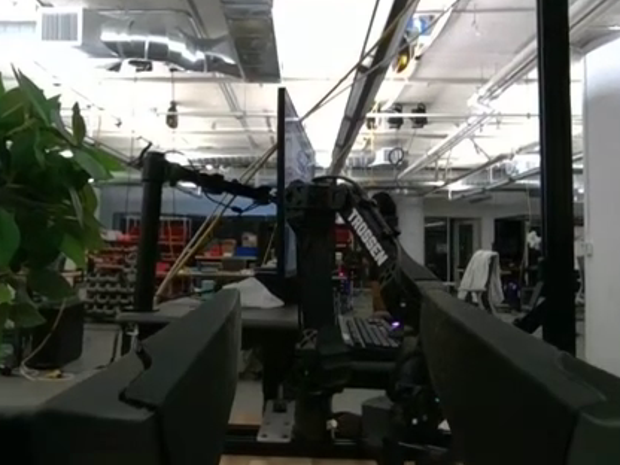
From the camera's point of view, which is nearer: point (464, 222) or point (125, 17)?
1. point (464, 222)
2. point (125, 17)
-> 2
Find which of point (547, 200) and point (455, 358) lies farther from the camera.
1. point (455, 358)
2. point (547, 200)
-> 2
Is point (91, 395) less than 2 cm from the camera?
1. Yes
2. No
-> 2
Depth-wise, point (534, 444) or point (58, 27): which comes first?
1. point (58, 27)
2. point (534, 444)
-> 2
How far apart are point (547, 200) and point (464, 222) in real space, point to point?
1. 742.6 cm
2. 128.7 cm
3. 230.9 cm
4. 414.0 cm
-> 4
